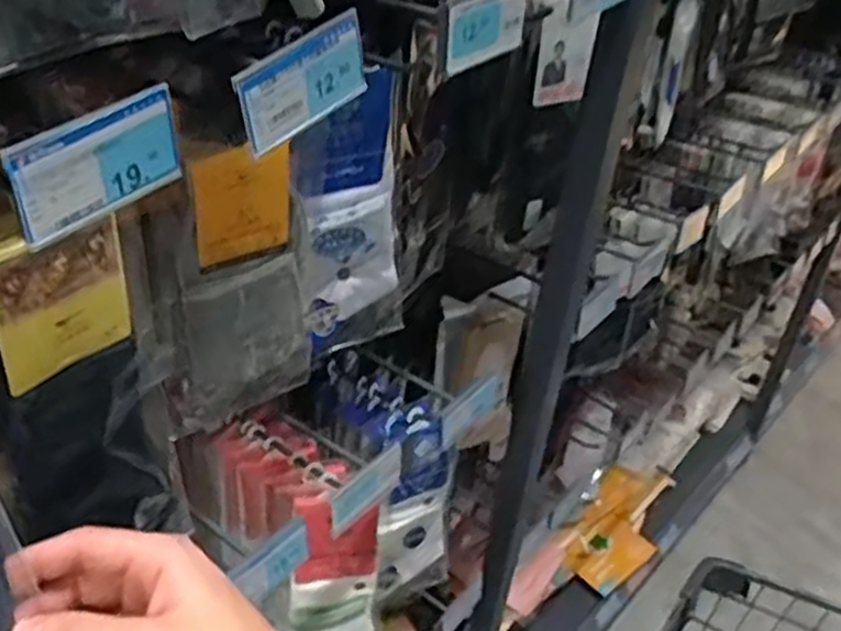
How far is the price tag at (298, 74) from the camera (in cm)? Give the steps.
Endpoints: (242, 117), (362, 48)
Physical span ≈ 6.7 cm
Span in pixels = √((362 - 242)² + (117 - 48)²) = 138 px
Focal length ≈ 870 px
Depth = focal length · physical span / span in pixels = 870 · 6.7 / 138 = 42.2 cm
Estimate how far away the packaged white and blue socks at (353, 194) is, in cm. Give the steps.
Endpoints: (366, 73), (369, 340)
Physical span ≈ 20.7 cm
Span in pixels = √((369 - 366)² + (340 - 73)²) = 267 px
Depth = focal length · physical span / span in pixels = 870 · 20.7 / 267 = 67.4 cm
